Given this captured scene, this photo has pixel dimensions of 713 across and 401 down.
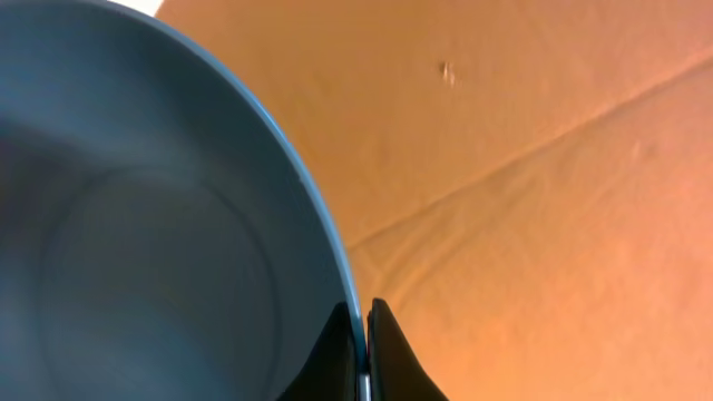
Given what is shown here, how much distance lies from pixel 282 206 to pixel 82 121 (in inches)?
3.53

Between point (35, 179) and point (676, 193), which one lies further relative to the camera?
point (676, 193)

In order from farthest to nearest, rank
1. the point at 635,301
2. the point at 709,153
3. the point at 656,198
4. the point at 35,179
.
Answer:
the point at 635,301 > the point at 656,198 > the point at 709,153 > the point at 35,179

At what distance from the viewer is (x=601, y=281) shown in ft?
1.20

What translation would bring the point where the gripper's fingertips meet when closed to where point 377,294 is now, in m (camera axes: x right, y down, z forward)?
(0.033, 0.094, 0.393)

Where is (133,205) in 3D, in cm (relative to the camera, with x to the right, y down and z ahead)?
(-9.3, 0.3, 15.1)

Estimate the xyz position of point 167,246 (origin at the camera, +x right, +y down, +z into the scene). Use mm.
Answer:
(-77, 20, 149)

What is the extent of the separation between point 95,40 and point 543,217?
378mm

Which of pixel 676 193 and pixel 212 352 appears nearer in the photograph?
pixel 212 352

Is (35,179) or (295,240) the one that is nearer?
(295,240)

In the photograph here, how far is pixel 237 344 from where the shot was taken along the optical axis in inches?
5.73

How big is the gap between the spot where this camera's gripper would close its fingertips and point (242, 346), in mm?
72

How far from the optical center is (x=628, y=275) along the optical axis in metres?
0.35

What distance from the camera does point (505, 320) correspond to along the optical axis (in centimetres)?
42.4

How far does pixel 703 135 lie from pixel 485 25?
19.9cm

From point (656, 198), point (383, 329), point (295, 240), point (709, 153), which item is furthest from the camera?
point (656, 198)

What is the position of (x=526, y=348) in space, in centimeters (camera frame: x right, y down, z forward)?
(20.6, 17.8, 42.7)

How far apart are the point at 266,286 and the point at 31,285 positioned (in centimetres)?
11.3

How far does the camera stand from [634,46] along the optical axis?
0.945 ft

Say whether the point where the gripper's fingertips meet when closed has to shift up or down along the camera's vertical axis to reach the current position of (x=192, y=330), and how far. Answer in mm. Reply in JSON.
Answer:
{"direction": "down", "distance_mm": 20}

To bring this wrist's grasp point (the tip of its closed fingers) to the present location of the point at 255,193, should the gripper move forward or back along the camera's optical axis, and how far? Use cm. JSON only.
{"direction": "forward", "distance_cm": 4.3}

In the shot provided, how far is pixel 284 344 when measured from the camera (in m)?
0.14

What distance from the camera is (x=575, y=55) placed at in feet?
1.00

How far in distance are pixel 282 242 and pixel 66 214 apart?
0.338 ft

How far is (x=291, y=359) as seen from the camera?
13.5cm

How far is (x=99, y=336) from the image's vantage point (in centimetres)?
15.7

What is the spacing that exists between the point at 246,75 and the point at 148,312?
1.181 ft
